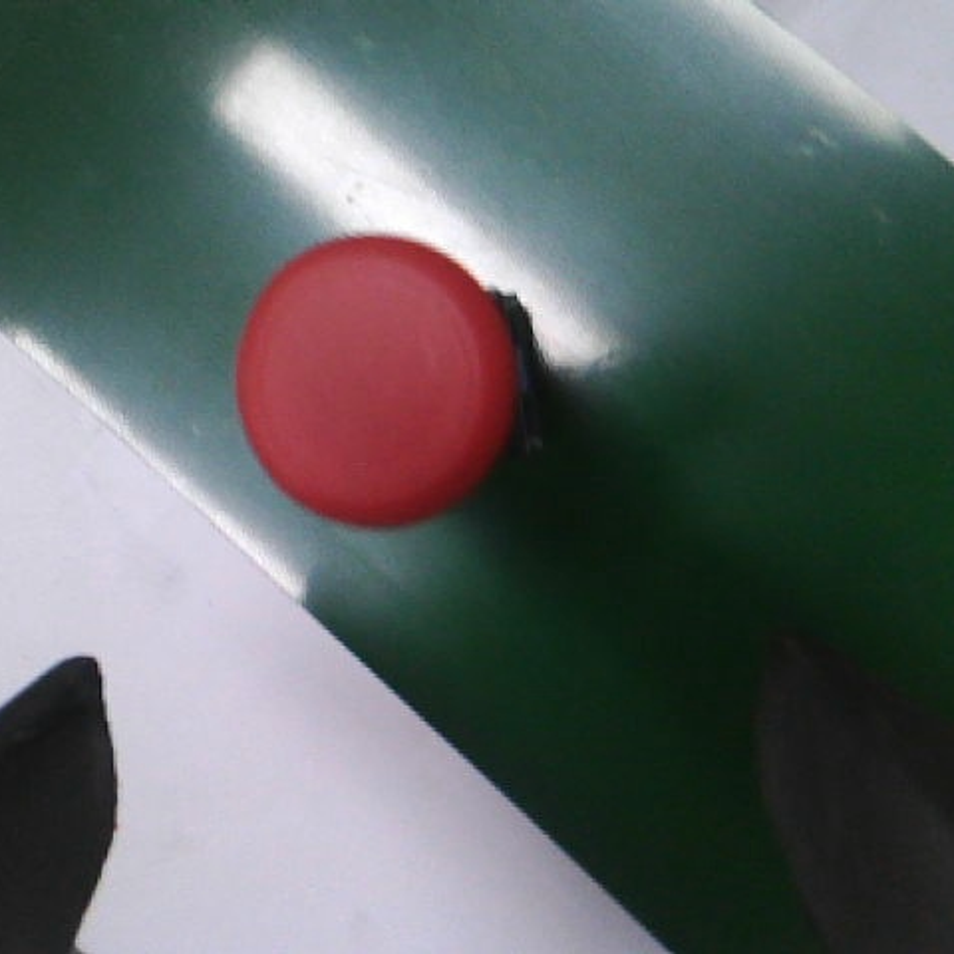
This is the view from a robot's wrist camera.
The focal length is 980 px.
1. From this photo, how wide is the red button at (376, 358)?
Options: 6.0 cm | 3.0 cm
3.0 cm
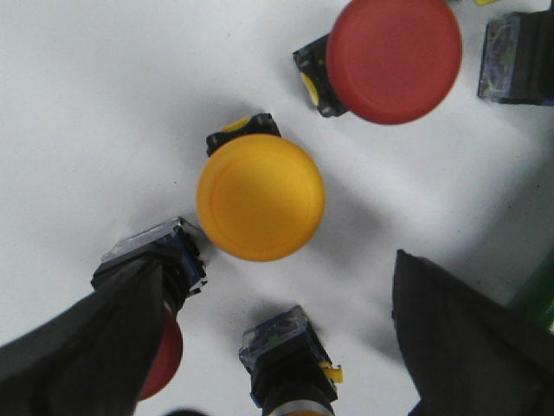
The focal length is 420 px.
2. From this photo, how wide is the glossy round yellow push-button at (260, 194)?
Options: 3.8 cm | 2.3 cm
3.8 cm
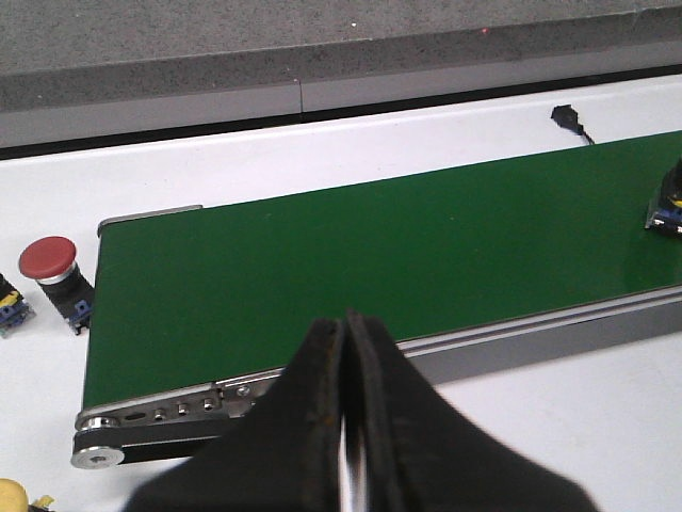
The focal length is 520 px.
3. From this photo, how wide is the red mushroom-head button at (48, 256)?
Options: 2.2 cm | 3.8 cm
3.8 cm
